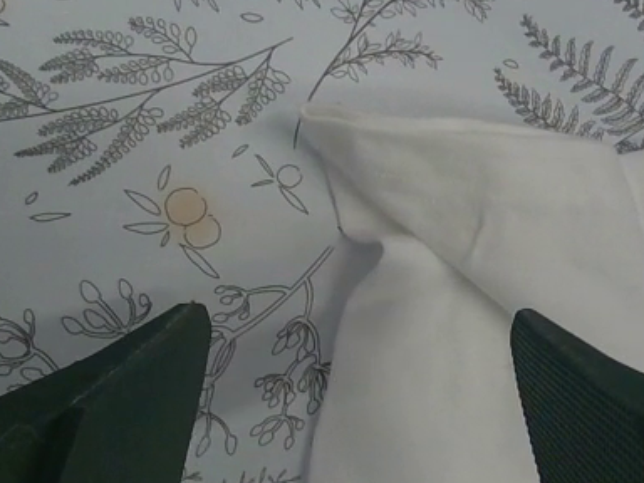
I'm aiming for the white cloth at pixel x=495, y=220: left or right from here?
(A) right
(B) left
A
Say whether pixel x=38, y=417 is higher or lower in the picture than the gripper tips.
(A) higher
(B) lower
B
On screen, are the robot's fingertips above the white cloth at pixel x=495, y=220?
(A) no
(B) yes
A
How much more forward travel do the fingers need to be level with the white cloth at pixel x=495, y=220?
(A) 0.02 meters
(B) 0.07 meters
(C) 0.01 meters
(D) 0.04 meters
D
